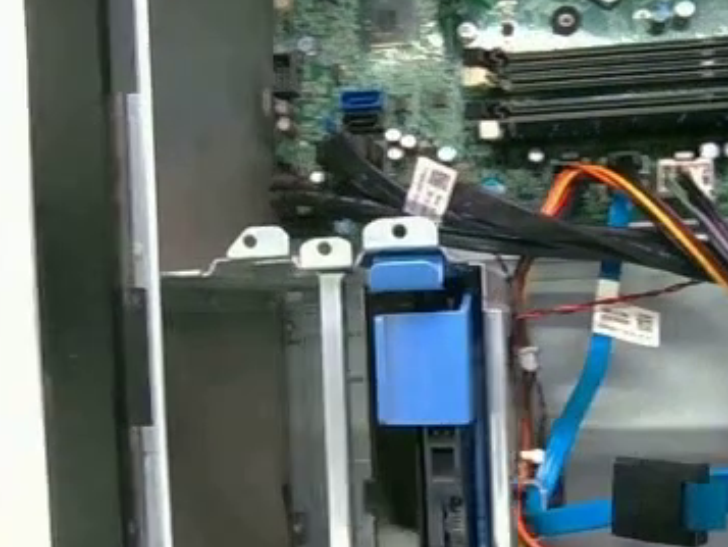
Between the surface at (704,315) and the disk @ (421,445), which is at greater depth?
surface at (704,315)
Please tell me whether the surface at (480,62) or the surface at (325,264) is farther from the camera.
surface at (480,62)
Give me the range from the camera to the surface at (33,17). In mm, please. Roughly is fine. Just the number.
196
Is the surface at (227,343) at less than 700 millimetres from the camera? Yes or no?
yes
